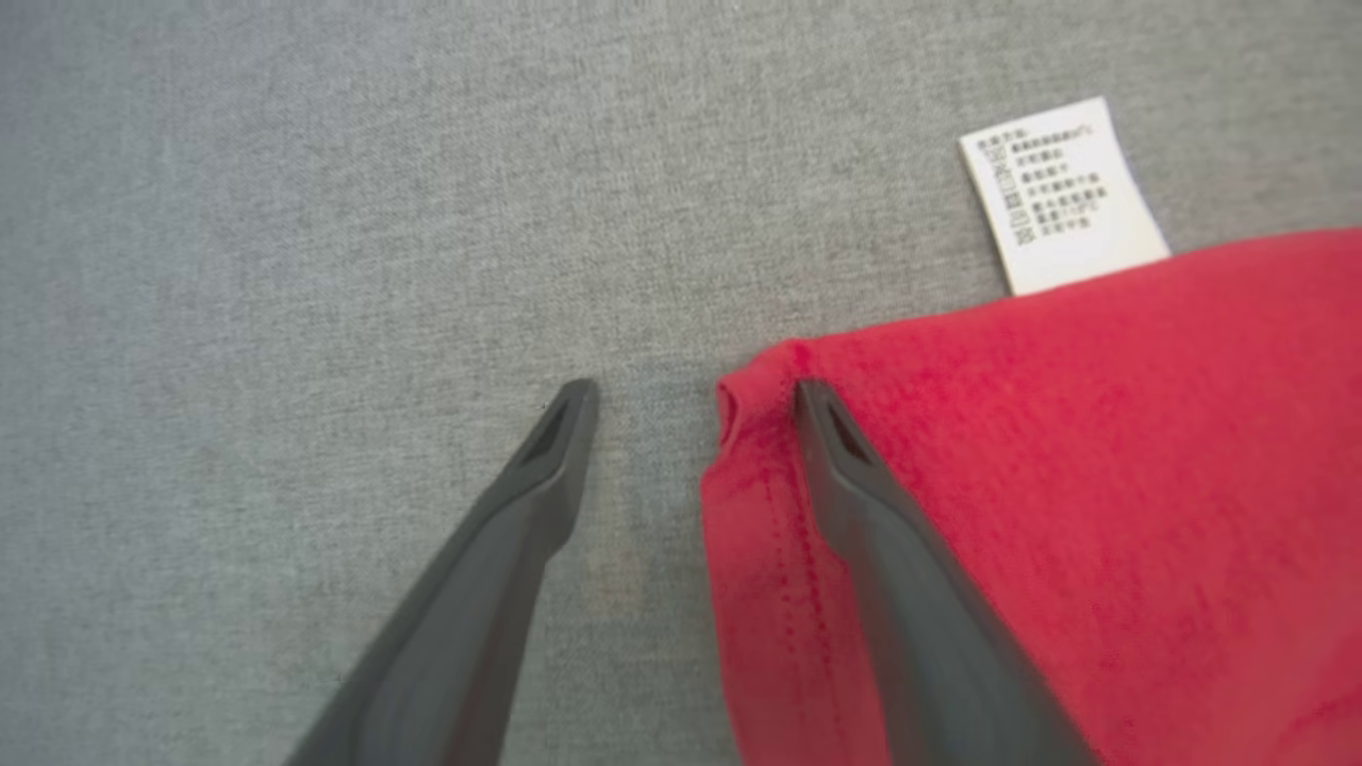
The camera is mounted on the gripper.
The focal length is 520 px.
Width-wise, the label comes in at 3 cm.
